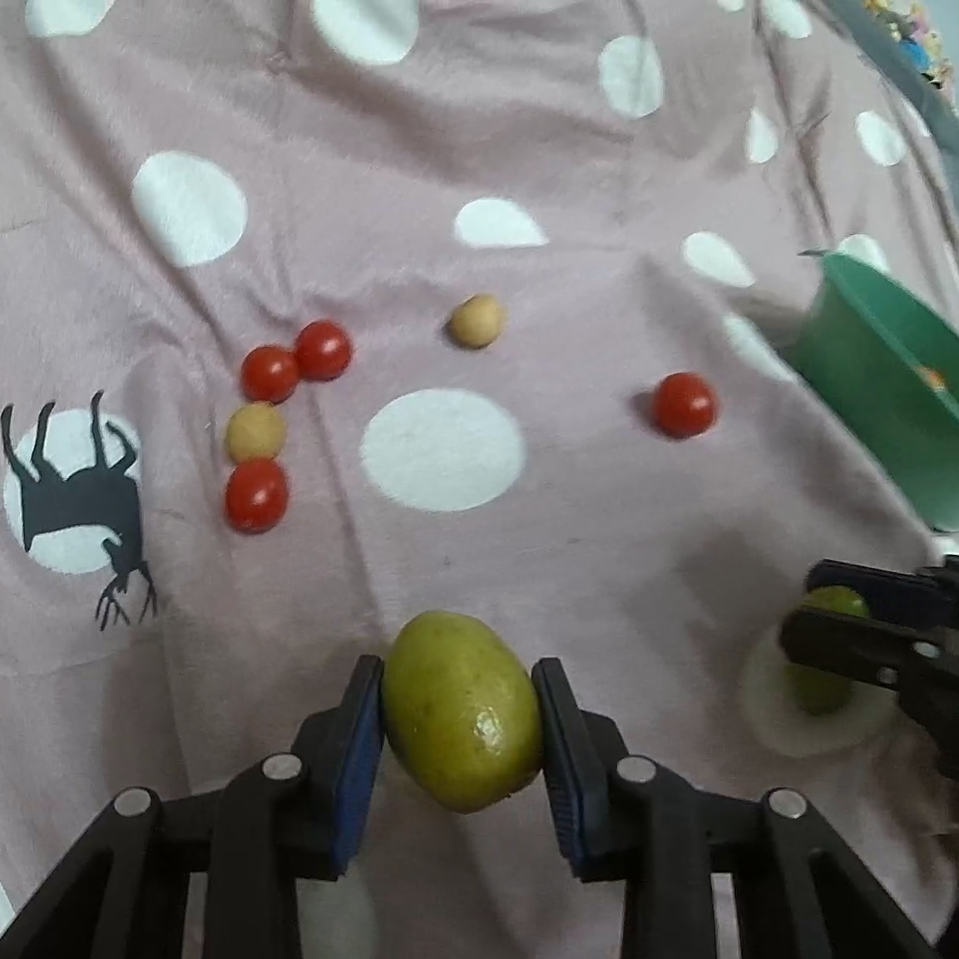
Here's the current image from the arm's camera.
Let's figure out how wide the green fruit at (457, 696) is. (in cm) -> around 3.2 centimetres
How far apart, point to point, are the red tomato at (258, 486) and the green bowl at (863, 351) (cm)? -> around 28.7 centimetres
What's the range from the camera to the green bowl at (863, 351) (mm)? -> around 185 millimetres
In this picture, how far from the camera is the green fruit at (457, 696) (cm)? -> around 9.5 centimetres
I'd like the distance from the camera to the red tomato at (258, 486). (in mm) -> around 176 millimetres
